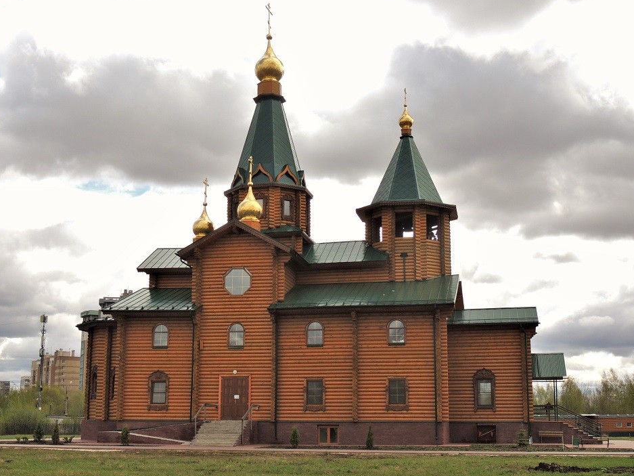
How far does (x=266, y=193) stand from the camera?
38.6 m

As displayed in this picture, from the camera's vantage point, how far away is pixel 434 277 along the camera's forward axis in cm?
3578

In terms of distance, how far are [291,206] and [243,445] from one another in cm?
1307

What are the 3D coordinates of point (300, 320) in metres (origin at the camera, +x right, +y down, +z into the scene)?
(-0.75, 3.64, 33.25)

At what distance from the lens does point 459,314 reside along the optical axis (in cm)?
3467

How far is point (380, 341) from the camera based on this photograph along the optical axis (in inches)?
1275

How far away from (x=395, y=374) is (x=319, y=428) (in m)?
4.04

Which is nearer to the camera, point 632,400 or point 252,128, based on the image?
point 252,128

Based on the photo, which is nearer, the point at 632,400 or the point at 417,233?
the point at 417,233

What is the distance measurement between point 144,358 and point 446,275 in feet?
47.9

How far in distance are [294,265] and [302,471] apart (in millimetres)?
16771

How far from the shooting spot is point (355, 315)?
32.6m

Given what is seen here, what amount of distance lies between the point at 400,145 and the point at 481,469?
72.3ft

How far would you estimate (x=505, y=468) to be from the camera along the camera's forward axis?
20.5 meters

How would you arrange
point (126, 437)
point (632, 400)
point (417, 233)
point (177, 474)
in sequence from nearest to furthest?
point (177, 474)
point (126, 437)
point (417, 233)
point (632, 400)

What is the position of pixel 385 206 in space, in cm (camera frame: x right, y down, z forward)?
(332, -155, 3672)

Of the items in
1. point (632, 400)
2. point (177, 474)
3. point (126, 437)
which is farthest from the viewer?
point (632, 400)

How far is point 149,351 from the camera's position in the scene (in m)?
34.6

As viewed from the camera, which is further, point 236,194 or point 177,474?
point 236,194

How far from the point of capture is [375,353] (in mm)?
32389

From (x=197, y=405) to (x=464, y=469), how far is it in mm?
16148

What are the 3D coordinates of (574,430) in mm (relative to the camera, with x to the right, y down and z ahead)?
(10990, 8192, 32085)

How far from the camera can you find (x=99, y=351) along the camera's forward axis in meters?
37.3
